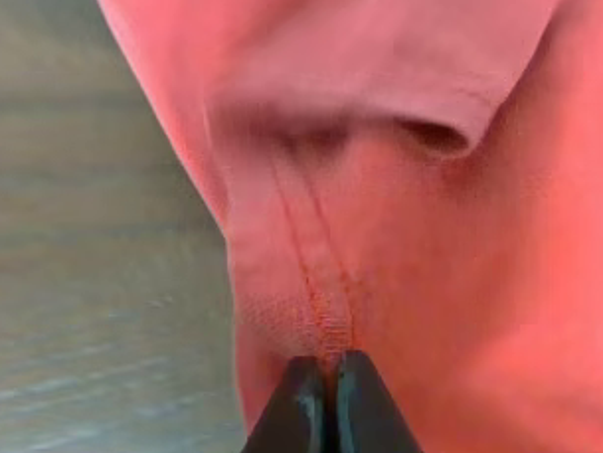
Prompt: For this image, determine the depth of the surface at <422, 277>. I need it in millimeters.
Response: 162 millimetres

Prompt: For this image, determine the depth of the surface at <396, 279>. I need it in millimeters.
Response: 160 millimetres

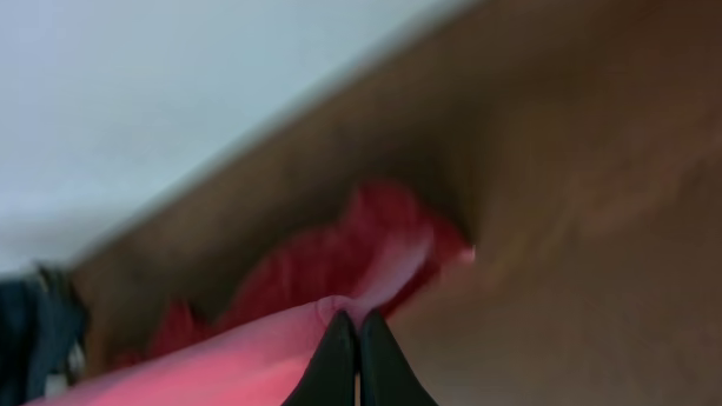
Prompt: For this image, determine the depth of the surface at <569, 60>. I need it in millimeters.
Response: 445 millimetres

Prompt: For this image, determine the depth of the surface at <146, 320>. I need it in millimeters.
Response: 603 millimetres

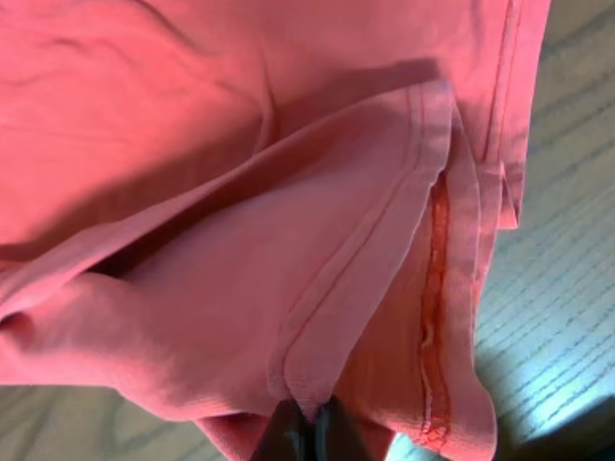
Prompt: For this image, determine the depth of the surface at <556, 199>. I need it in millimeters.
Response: 249 millimetres

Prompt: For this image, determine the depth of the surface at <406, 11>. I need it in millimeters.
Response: 242 millimetres

